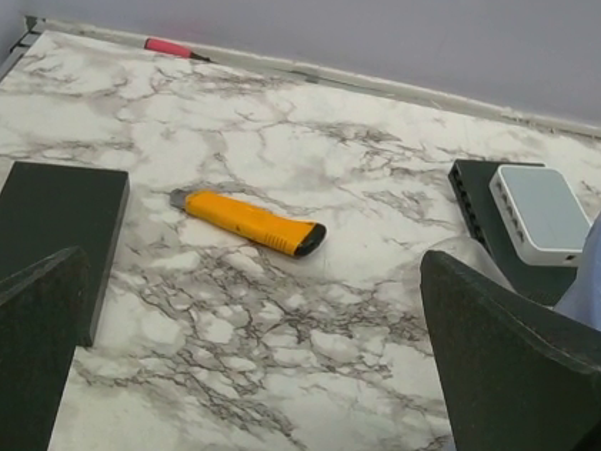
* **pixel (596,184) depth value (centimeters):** 63
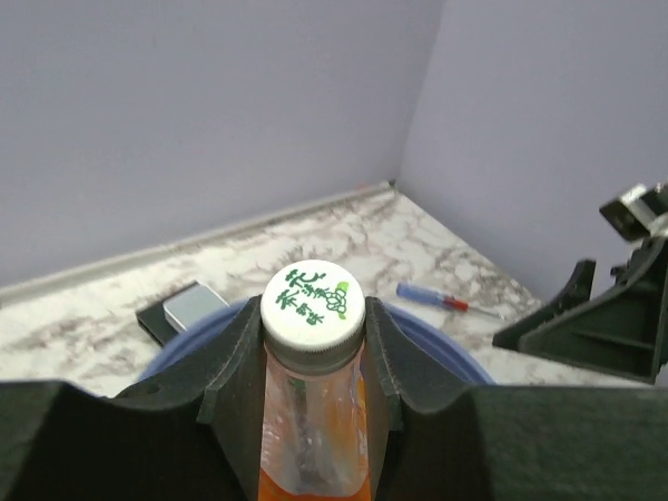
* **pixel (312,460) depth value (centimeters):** 15
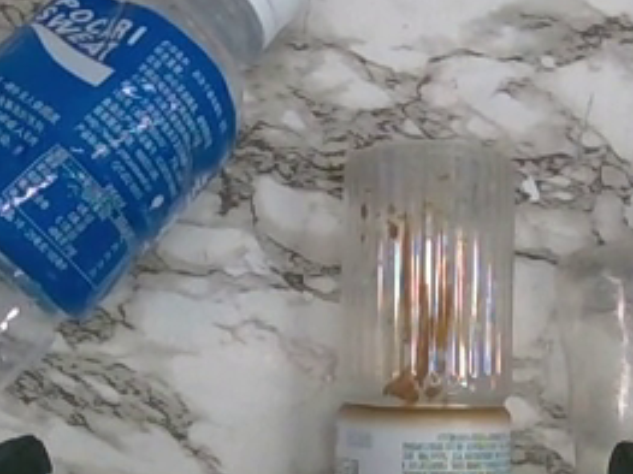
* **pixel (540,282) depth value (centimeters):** 33
